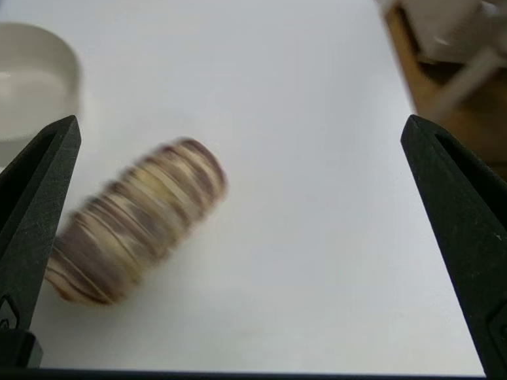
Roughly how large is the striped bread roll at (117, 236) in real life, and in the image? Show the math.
Actual size ≈ 14.8 cm
Opposite edges: (59, 293), (207, 150)
Size in the image = √((207 - 59)² + (293 - 150)²) = 206 px
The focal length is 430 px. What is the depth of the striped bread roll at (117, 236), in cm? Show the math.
Distance = focal length × actual size / size in the image = 430 × 14.8 / 206 = 30.9 cm
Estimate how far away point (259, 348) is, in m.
0.30
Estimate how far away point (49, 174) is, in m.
0.10
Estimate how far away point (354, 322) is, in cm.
32.7
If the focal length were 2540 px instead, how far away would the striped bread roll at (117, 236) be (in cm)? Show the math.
Distance = focal length × actual size / size in the image = 2540 × 14.8 / 206 = 182.5 cm
